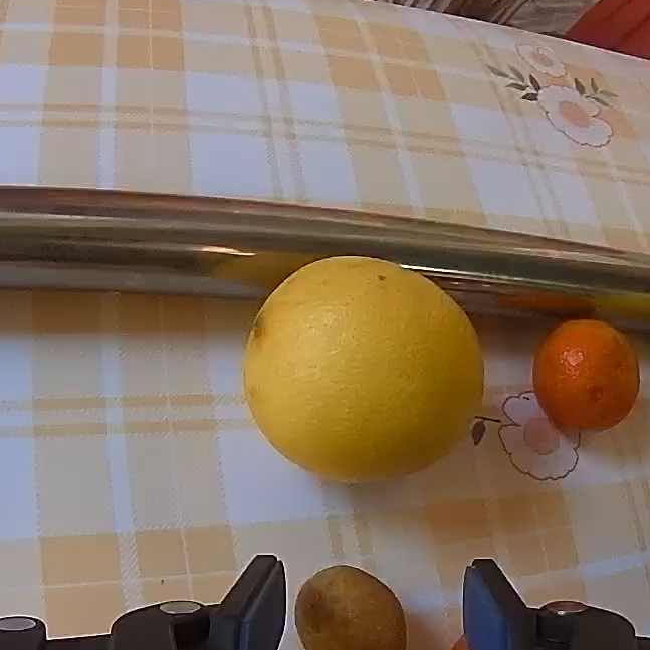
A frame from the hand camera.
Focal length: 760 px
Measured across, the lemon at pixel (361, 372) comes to 0.06 m.
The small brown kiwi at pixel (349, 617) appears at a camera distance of 0.17 m.
